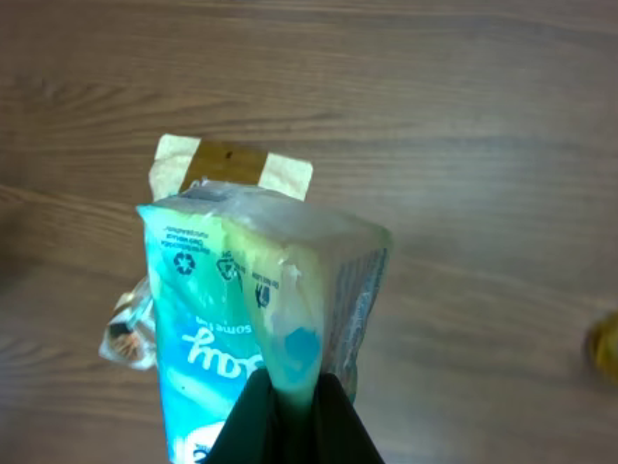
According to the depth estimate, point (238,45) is 44 cm from the camera.
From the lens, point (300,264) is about 8 cm away.
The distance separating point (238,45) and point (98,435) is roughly 42 cm.
